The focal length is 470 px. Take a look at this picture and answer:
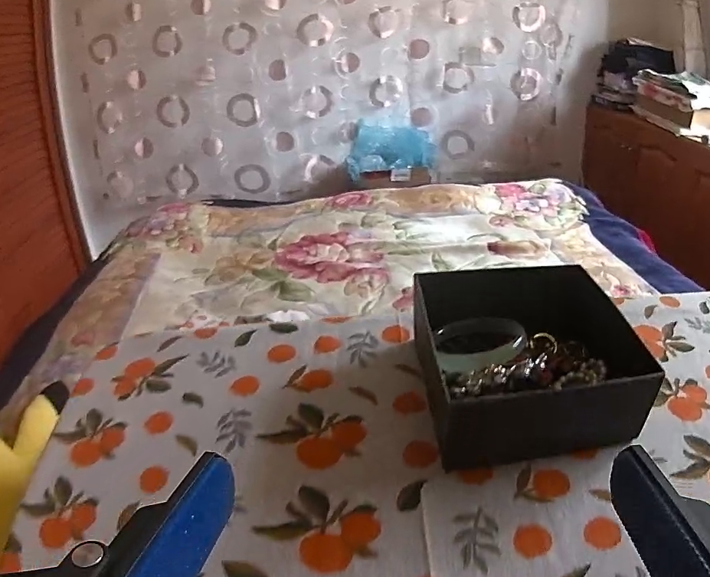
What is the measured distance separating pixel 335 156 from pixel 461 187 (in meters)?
0.827

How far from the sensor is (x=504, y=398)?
21.4 centimetres

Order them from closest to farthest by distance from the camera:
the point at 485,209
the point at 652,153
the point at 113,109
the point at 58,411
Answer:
1. the point at 58,411
2. the point at 485,209
3. the point at 652,153
4. the point at 113,109

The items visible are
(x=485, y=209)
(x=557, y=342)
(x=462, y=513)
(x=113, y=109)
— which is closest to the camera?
(x=462, y=513)

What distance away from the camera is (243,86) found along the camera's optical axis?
187.1 cm

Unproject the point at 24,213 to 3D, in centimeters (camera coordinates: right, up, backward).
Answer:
(-78.6, 18.8, -90.3)

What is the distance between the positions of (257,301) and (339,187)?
1.265 metres

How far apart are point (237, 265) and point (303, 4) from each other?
1.274 meters

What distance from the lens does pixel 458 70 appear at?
6.260 feet

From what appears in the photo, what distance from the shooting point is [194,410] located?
0.999ft

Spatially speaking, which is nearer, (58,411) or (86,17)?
(58,411)

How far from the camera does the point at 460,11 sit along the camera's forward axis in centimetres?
176.9

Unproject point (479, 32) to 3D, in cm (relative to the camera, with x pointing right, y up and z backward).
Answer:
(50.8, 114.2, -181.2)

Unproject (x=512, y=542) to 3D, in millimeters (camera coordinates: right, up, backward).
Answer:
(76, -127, -202)

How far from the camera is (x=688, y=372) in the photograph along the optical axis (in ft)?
0.943

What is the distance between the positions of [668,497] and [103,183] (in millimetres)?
2371

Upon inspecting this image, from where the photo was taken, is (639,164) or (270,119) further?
(270,119)

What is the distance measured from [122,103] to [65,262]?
1096mm

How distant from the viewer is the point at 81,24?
1.613 m

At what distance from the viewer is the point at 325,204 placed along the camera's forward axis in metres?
1.417

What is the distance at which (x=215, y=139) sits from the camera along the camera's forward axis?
6.469ft

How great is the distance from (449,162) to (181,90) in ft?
4.157

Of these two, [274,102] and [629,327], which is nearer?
[629,327]
